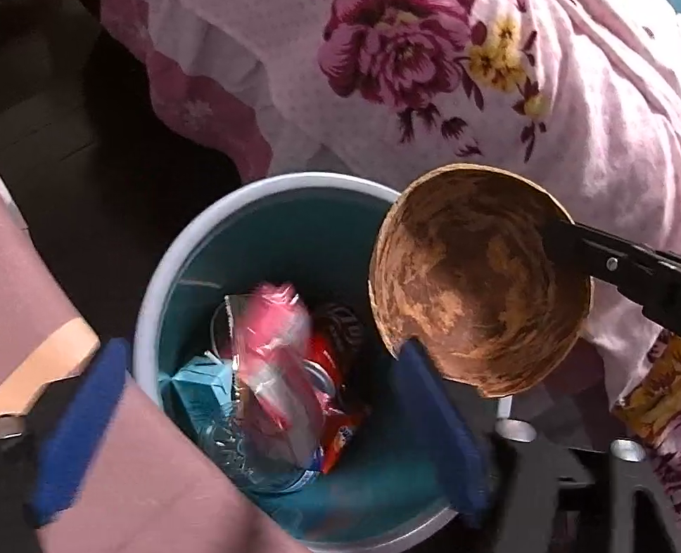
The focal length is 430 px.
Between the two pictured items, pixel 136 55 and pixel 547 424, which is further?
pixel 136 55

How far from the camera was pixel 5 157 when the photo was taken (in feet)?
2.02

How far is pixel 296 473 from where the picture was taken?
31.1 cm

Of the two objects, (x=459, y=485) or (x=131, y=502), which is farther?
(x=131, y=502)

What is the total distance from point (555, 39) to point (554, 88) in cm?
4.2

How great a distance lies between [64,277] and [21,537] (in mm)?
690

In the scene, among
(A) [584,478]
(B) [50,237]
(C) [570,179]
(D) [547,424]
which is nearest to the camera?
(A) [584,478]

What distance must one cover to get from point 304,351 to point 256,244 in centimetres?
9.0

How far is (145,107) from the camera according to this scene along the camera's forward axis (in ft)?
2.52

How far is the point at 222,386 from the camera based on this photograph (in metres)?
0.34

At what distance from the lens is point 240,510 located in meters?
0.14

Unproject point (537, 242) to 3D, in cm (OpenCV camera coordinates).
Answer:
(9.6, -1.4, 19.3)

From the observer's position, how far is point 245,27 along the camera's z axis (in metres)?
0.35

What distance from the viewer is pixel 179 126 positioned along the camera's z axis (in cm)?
53.7

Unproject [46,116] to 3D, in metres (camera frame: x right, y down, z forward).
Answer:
(-0.581, -0.318, 0.676)

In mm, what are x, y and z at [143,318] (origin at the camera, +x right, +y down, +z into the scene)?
(-96, 22, 197)

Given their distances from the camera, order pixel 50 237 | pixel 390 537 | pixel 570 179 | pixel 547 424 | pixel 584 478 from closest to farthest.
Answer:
pixel 584 478 → pixel 390 537 → pixel 570 179 → pixel 547 424 → pixel 50 237

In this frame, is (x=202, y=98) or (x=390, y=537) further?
(x=202, y=98)

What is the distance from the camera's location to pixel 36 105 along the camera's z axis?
67.4 cm

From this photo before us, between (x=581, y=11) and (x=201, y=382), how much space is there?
435 mm

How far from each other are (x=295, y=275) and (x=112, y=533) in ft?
0.88

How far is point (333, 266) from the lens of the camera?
0.36 meters

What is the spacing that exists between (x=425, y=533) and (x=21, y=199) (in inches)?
30.79
